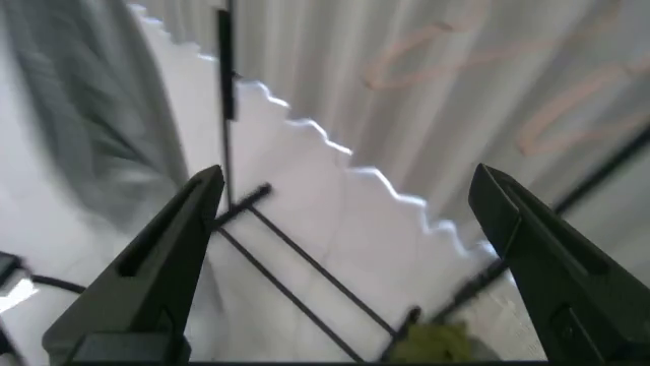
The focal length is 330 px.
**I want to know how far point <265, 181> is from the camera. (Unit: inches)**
54.1in.

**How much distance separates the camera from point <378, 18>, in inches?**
44.6in.

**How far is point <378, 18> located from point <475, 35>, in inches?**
13.3in.

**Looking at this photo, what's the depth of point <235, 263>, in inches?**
44.0in.

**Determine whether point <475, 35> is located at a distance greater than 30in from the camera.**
Yes.

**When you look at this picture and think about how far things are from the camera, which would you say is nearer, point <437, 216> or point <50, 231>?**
Point <50, 231>.

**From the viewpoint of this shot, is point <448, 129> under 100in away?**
Yes.

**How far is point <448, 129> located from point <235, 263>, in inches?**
34.8in.

